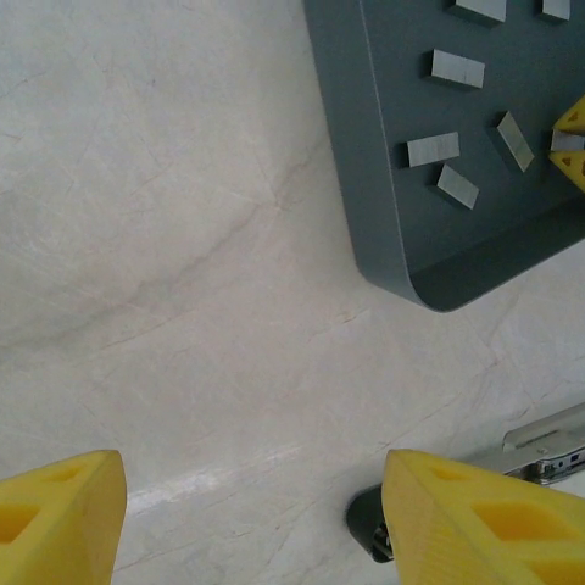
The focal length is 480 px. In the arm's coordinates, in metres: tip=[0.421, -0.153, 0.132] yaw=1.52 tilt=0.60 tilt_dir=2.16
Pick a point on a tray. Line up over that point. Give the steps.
Tray: at (436, 252)
Where the gripper would land: (117, 358)
Offset right in the image ≈ 0.171 m
Offset up in the image ≈ 0.039 m
Image right, in the arm's axes = (cos(yaw), sin(yaw)) = (cos(1.52), sin(1.52)) = (0.051, 0.999)
Image up, in the arm's axes = (-sin(yaw), cos(yaw)) = (-0.999, 0.051)
Move = offset right · image right + offset up · image up = 0.171 · (0.051, 0.999) + 0.039 · (-0.999, 0.051) = (-0.030, 0.173) m
Target = tip + move = (0.421, -0.153) + (-0.030, 0.173) = (0.391, 0.020) m
Length of the move = √((-0.030)² + 0.173²) = 0.176 m
Lined up to begin with (within 0.02 m)? 0.176 ≥ 0.02, so no
